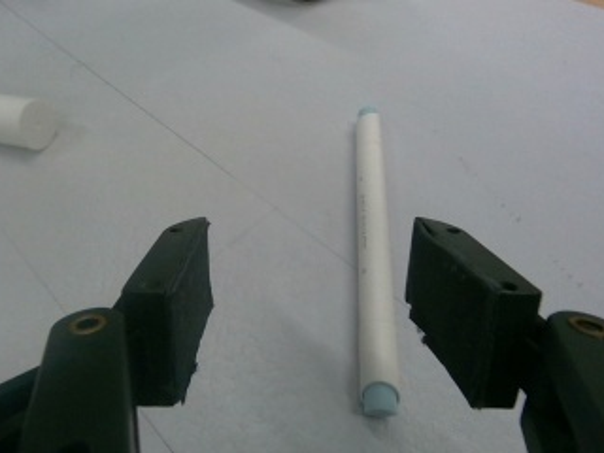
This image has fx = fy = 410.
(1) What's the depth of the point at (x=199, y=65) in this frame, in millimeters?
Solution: 250 mm
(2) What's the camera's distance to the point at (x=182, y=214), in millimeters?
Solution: 180 mm
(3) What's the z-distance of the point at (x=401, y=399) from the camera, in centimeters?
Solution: 13.9 cm
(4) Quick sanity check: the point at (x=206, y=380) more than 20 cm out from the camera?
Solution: no
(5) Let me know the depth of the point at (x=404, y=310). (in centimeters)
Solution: 15.9 cm
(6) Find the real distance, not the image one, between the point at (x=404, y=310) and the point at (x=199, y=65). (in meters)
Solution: 0.190 m
